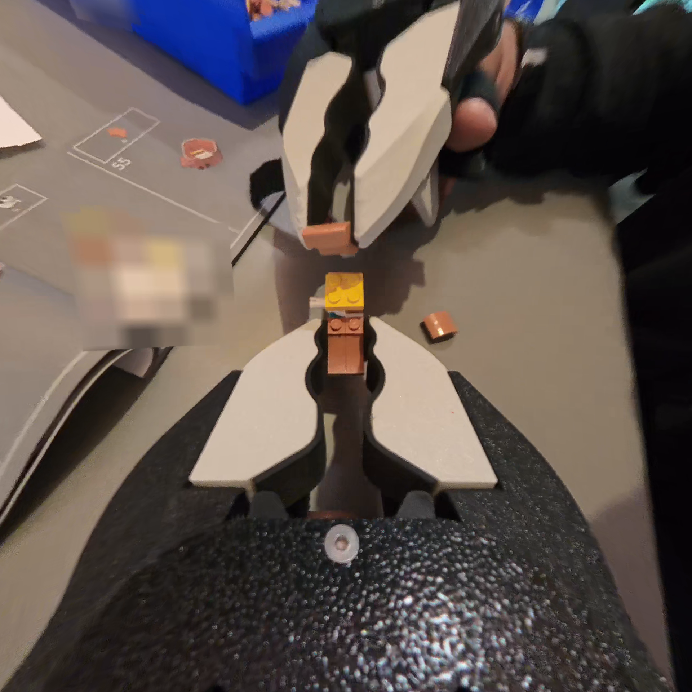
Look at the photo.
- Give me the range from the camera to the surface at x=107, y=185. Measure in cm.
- Around 17.7 centimeters.
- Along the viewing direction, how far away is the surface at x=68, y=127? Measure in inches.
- Somewhere near 7.4 inches.
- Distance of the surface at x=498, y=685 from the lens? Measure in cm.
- Roughly 3.6 centimeters.
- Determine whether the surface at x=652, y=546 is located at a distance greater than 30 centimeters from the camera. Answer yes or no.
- No.
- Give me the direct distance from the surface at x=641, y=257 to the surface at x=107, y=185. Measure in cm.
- It's about 42.0 centimeters.
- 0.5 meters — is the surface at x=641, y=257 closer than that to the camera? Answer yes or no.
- Yes.
